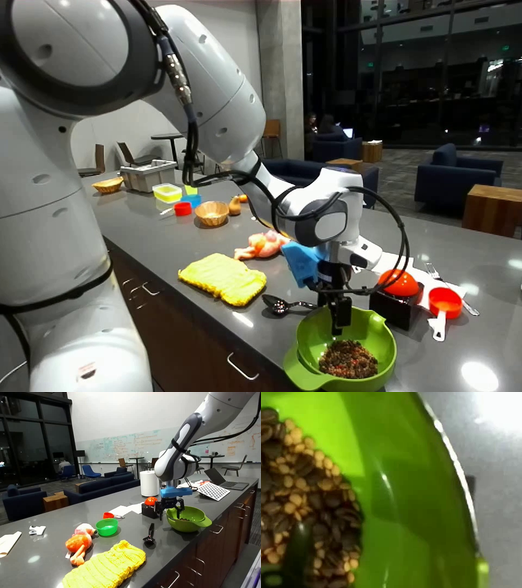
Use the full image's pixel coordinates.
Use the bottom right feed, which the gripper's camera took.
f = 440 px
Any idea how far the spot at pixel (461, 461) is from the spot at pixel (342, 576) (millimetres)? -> approximately 80 mm
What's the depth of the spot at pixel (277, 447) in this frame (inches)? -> approximately 7.7 in
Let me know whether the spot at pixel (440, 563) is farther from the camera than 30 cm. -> no
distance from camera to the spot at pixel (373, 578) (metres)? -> approximately 0.203 m
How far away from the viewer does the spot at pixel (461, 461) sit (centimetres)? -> approximately 21.7 cm
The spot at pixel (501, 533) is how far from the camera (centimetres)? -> approximately 22.8 cm
